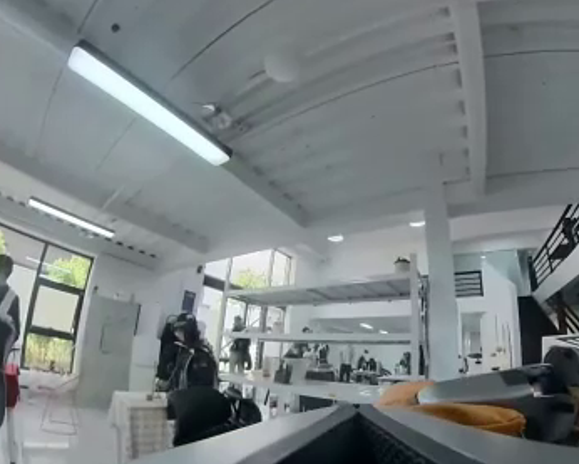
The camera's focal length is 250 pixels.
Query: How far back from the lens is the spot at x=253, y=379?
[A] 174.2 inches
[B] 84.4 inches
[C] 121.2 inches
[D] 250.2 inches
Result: [B] 84.4 inches
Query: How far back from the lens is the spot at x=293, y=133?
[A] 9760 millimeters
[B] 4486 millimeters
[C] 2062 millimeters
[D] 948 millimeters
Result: [C] 2062 millimeters
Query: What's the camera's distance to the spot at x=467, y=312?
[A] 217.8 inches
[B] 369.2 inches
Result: [A] 217.8 inches
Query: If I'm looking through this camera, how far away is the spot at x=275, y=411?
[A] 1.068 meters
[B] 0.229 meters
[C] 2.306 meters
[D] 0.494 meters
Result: [C] 2.306 meters
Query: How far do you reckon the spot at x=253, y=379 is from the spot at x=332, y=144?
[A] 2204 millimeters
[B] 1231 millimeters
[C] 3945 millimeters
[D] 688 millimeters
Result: [A] 2204 millimeters
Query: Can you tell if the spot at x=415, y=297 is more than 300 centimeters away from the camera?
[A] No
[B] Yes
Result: [A] No
